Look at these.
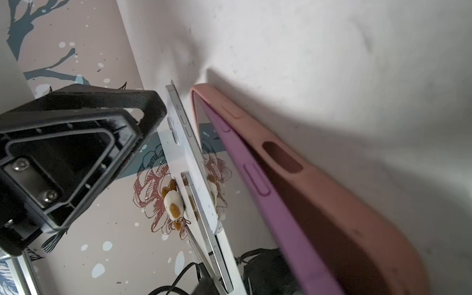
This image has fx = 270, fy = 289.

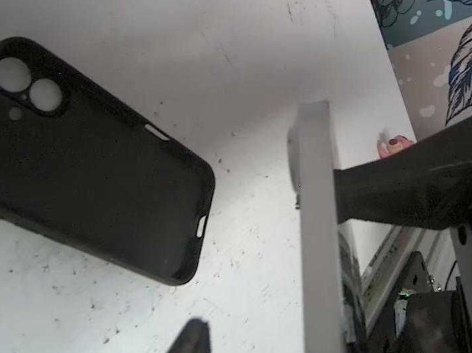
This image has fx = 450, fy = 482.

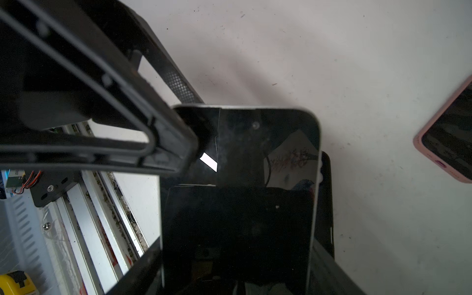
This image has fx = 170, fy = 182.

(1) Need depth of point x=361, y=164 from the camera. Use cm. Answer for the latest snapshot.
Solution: ~22.2 centimeters
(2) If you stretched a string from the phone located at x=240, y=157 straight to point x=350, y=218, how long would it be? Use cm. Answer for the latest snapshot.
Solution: ~21.1 centimeters
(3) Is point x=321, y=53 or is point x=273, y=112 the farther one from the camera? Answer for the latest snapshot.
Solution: Point x=321, y=53
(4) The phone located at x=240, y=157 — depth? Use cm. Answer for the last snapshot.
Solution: ~7.1 centimeters
